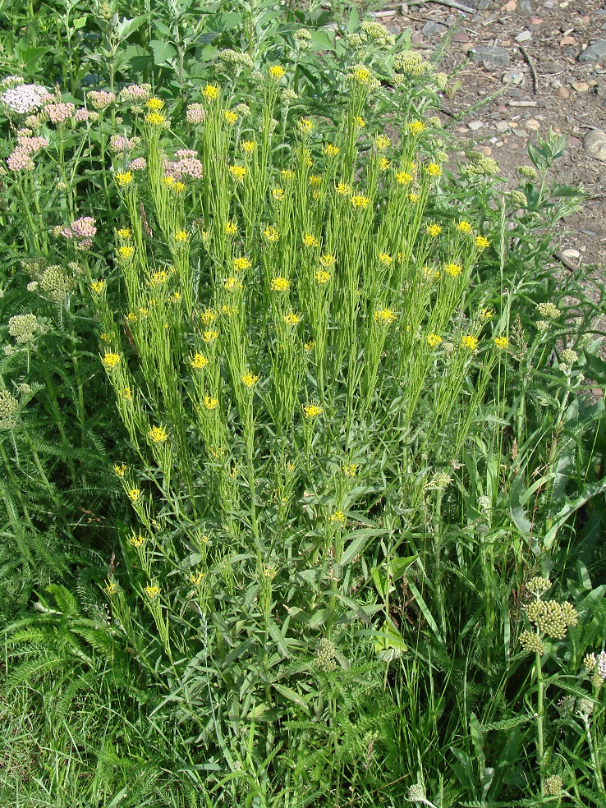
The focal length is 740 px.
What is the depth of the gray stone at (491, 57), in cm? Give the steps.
Endpoints: (469, 56), (509, 58)
Real span ~ 28.8 cm
Span in pixels = sqrt((509 - 469)**2 + (58 - 56)**2) = 40 px
Depth = focal length * real span / span in pixels = 740 * 28.8 / 40 = 532.8 cm
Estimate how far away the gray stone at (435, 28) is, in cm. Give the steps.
Endpoints: (421, 29), (447, 28)
Real span ~ 19.2 cm
Span in pixels = sqrt((447 - 421)**2 + (29 - 28)**2) = 26 px
Depth = focal length * real span / span in pixels = 740 * 19.2 / 26 = 546.5 cm
